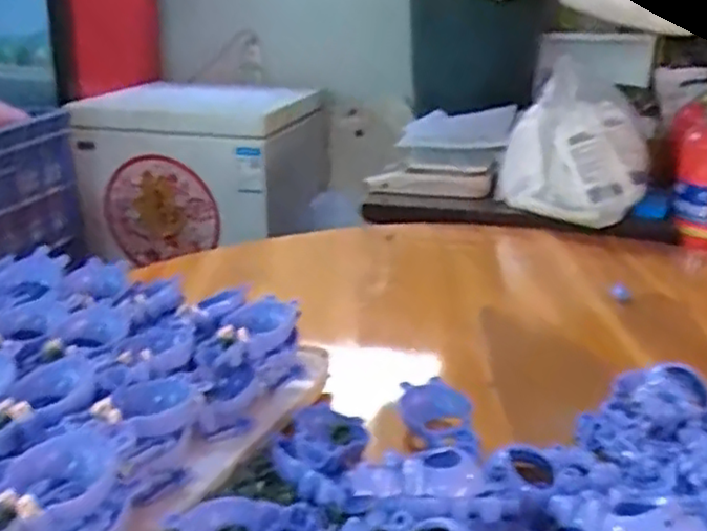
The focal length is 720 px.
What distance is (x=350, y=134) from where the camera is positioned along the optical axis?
2234 mm

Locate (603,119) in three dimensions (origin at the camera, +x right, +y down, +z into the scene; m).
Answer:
(0.403, -0.236, 1.168)

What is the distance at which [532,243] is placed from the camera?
1112 millimetres

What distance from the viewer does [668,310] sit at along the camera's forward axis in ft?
2.729

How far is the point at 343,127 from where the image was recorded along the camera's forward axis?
2.200m

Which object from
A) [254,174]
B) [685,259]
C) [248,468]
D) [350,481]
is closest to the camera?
[350,481]

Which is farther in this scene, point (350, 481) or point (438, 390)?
point (438, 390)

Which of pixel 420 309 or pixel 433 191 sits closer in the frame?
pixel 420 309

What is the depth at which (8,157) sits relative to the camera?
1.524 m

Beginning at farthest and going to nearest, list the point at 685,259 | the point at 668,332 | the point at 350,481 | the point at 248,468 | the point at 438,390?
the point at 685,259
the point at 668,332
the point at 438,390
the point at 248,468
the point at 350,481

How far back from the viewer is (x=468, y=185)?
127.7 cm

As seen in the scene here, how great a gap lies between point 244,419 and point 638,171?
2.737 feet

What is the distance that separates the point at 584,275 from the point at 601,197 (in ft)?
0.697

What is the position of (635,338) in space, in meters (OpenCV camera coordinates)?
(0.309, 0.080, 0.794)

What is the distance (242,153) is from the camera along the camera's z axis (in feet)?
5.538

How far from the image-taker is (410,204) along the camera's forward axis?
126.8 cm

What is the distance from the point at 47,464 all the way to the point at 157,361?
4.85 inches

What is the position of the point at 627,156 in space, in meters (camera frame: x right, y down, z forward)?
(0.438, -0.173, 1.156)

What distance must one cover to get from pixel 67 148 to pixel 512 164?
1056 mm

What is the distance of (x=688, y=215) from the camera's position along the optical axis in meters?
1.121

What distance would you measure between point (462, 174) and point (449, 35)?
0.608 meters

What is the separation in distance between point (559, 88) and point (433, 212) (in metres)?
0.298

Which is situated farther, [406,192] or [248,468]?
[406,192]
